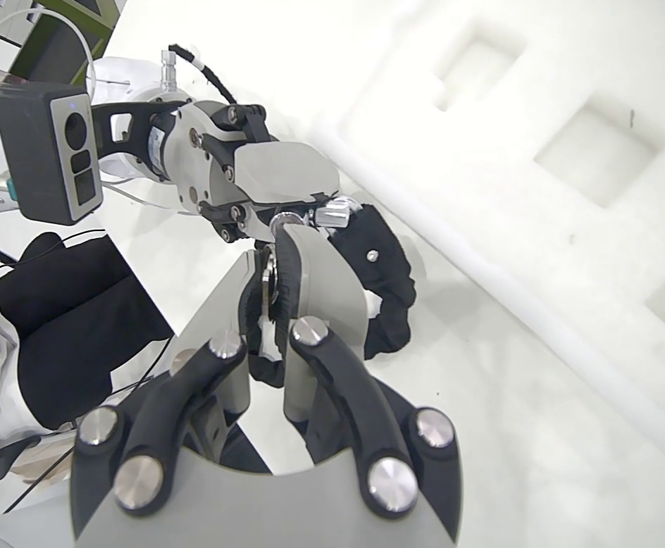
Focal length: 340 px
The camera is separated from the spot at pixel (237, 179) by 16.1 centimetres.
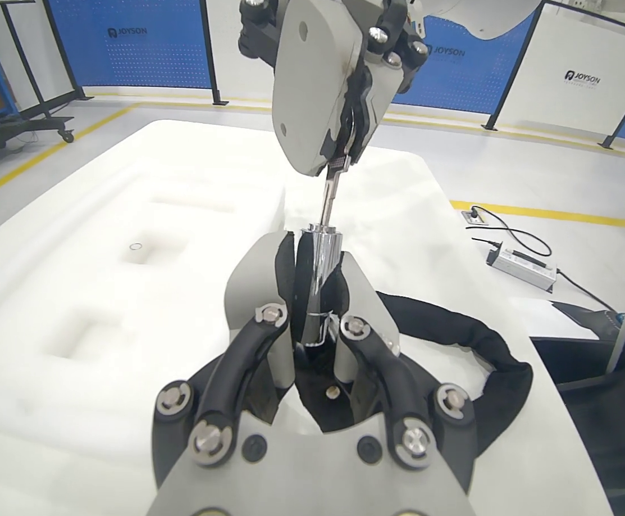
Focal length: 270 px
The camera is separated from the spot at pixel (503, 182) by 197.5 centimetres.
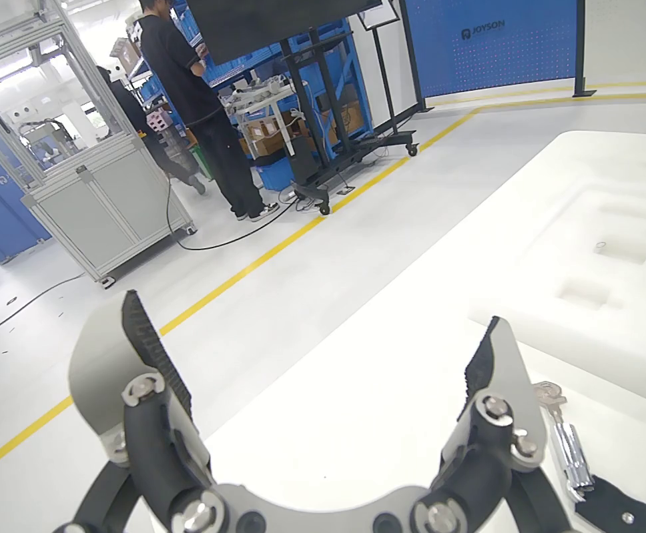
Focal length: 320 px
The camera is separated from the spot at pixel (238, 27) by 190.6 centimetres.
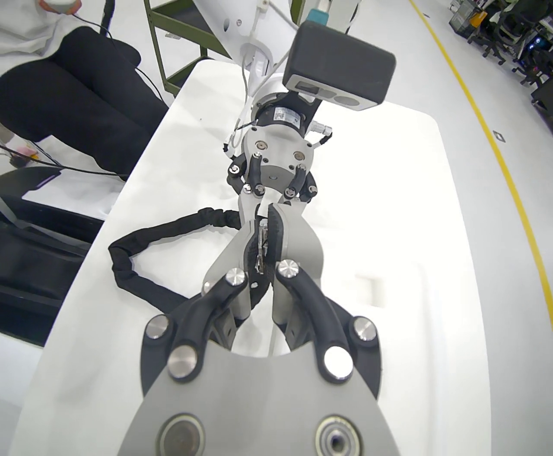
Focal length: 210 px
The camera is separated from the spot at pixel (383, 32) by 214.8 centimetres.
